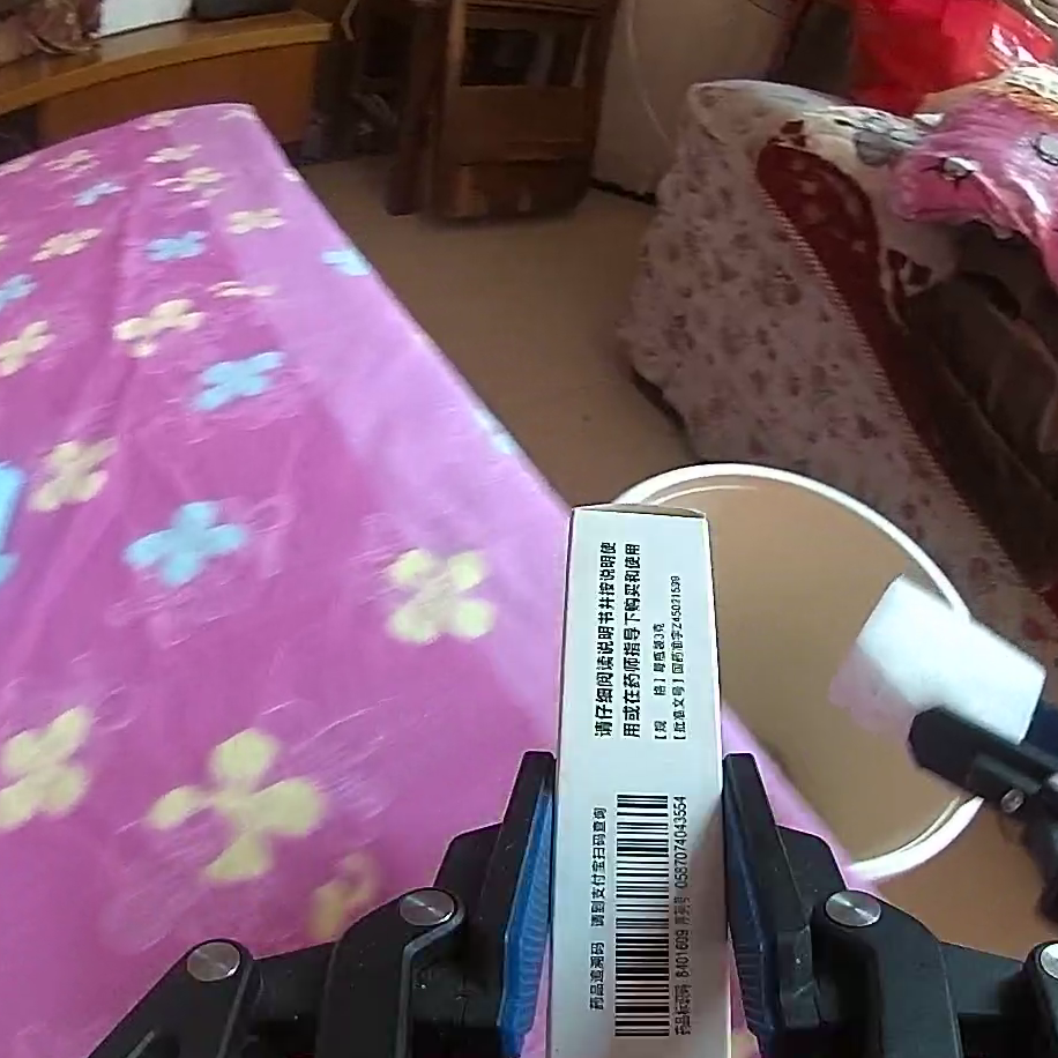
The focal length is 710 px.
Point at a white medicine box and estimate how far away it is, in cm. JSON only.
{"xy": [641, 777], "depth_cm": 11.0}
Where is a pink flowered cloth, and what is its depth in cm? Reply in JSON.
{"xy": [69, 500], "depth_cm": 20.7}
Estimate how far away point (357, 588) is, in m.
0.225
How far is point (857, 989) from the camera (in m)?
0.066
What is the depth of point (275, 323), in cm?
29.1
